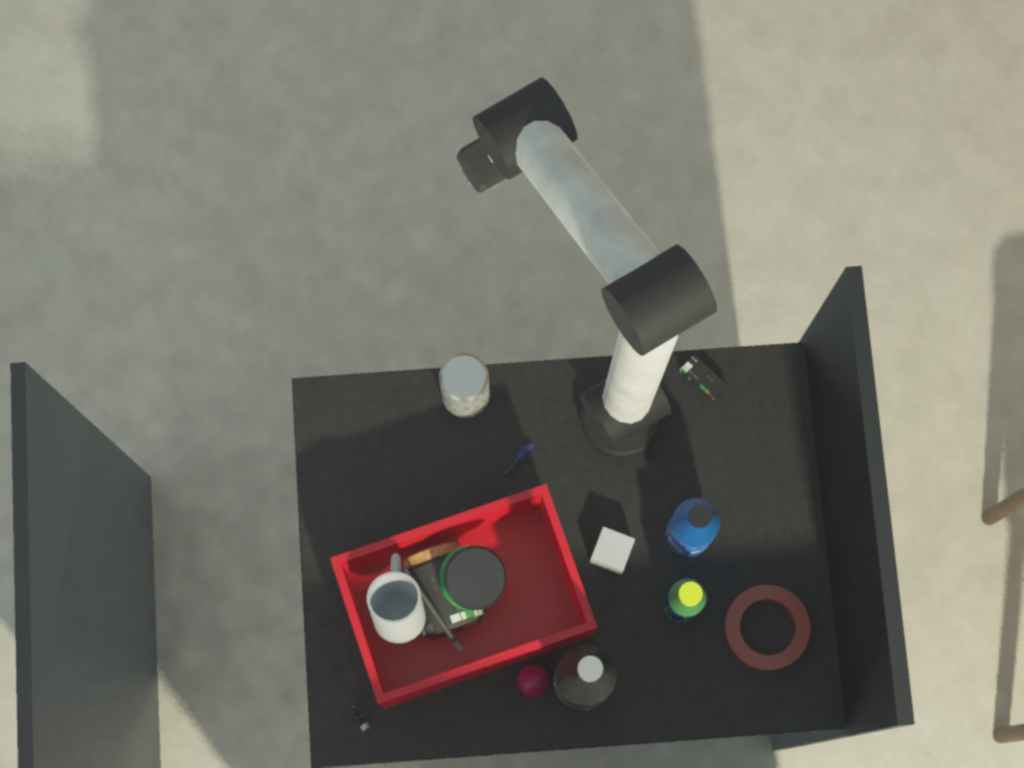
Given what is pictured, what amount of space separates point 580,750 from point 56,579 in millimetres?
1084

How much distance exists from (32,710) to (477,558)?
1.960ft

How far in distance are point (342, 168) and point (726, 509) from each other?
4.013 ft

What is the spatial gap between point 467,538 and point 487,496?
65 millimetres

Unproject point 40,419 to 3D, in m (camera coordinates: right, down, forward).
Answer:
(-0.637, 0.048, 2.610)

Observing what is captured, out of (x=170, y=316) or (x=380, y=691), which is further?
(x=170, y=316)

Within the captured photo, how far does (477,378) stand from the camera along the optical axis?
2583 mm

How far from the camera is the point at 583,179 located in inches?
83.46

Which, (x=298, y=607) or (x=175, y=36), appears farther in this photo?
(x=175, y=36)

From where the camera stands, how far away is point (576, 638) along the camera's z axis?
2.580m

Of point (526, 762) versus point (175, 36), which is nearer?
point (526, 762)

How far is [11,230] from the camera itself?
3538 millimetres

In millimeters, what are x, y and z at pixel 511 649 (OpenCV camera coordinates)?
(-1, 345, 2509)

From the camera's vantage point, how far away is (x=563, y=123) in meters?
2.197

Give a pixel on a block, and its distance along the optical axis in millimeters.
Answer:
[612, 550], 2611 millimeters

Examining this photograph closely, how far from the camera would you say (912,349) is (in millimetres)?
3493

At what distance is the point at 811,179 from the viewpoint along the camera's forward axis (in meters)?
3.561

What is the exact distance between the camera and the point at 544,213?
3.546 meters
